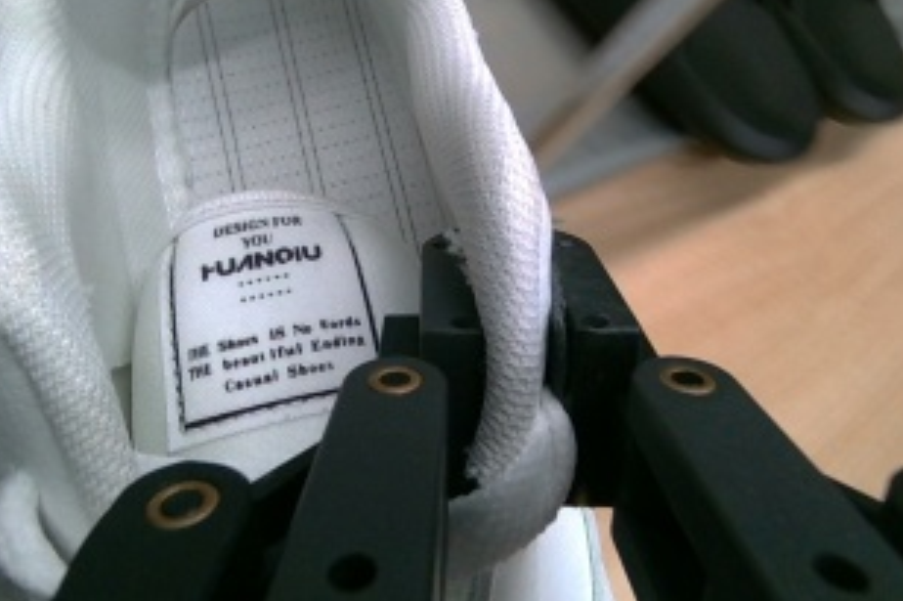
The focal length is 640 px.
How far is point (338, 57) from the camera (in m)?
0.15
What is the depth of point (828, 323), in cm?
31.1
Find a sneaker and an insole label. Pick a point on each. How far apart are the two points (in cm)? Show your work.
Sneaker: at (241, 130), depth ≈ 15.2 cm
Insole label: at (274, 323), depth ≈ 11.3 cm
Gap across the image ≈ 4.7 cm
Depth gap = 15.2 - 11.3 = 3.9 cm
Straight-line distance = sqrt(gap across the image^2 + depth gap^2) = sqrt(4.7^2 + 3.9^2) = 6.1 cm
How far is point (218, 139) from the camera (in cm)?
15.2
